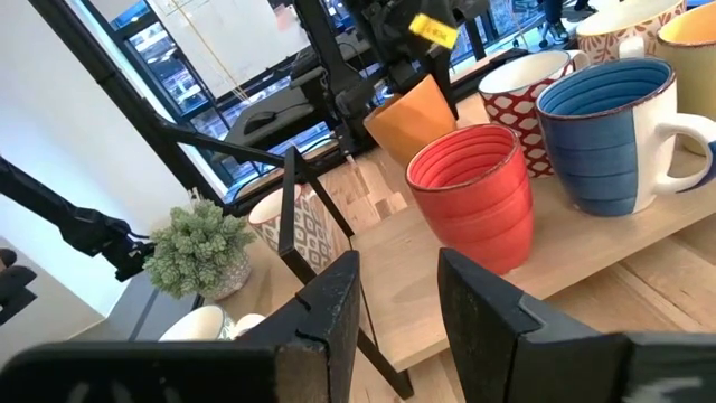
Horizontal move in the image needed to bring the blue-rimmed mug near <612, 122> to the red mug near <459, 206>: left.
Looking at the image, the red mug near <459, 206> is positioned relative to the blue-rimmed mug near <612, 122> in this vertical direction: down.
